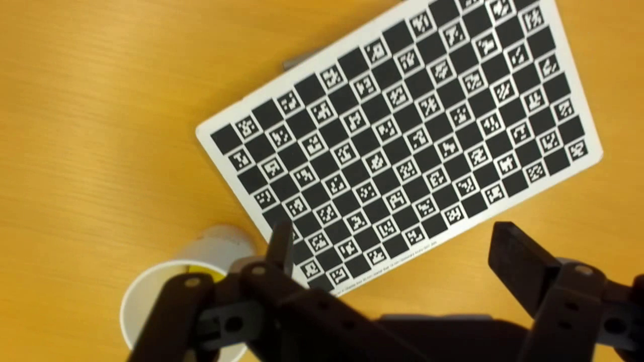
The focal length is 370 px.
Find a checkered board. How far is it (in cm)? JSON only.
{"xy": [423, 126], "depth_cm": 31.2}
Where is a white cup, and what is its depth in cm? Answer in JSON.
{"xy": [224, 245], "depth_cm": 28.8}
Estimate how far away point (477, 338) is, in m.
0.09
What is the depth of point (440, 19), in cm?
28.8
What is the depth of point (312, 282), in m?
0.35
